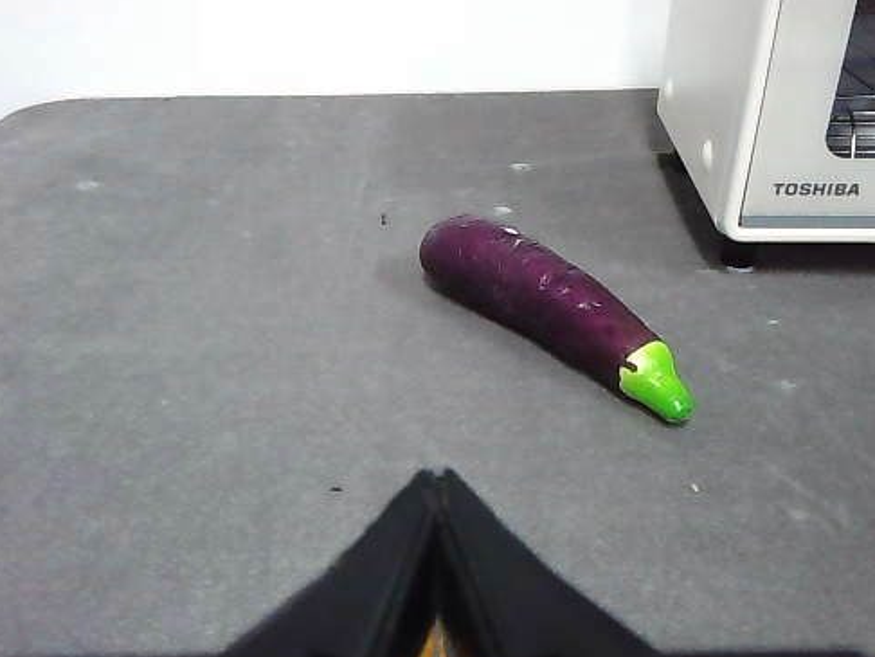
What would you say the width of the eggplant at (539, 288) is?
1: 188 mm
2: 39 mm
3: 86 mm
2
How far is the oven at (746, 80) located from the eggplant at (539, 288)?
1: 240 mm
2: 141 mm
2
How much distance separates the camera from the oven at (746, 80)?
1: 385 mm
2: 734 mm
1
